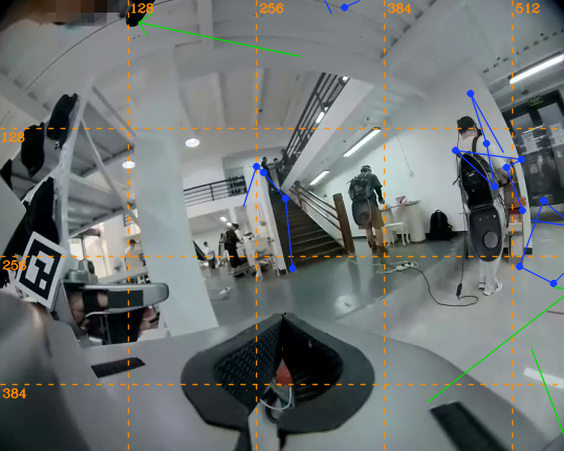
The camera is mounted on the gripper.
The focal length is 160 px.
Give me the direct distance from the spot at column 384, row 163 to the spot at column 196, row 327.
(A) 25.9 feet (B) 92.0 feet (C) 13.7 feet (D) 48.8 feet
(C) 13.7 feet
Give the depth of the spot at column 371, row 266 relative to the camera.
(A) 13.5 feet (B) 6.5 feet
(B) 6.5 feet
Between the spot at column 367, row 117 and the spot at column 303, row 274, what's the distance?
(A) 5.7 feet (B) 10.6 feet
(B) 10.6 feet
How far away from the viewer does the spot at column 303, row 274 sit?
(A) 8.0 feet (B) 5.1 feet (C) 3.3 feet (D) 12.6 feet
(A) 8.0 feet
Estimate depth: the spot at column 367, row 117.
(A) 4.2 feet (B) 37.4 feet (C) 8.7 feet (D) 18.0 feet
(C) 8.7 feet
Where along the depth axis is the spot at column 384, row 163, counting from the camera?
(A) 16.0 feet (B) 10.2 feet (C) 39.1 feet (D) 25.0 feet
(B) 10.2 feet
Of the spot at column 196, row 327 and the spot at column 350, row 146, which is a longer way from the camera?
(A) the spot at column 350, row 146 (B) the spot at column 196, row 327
(A) the spot at column 350, row 146
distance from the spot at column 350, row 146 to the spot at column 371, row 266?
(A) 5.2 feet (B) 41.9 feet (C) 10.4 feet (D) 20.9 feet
(C) 10.4 feet
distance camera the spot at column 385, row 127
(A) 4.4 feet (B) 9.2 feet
(B) 9.2 feet
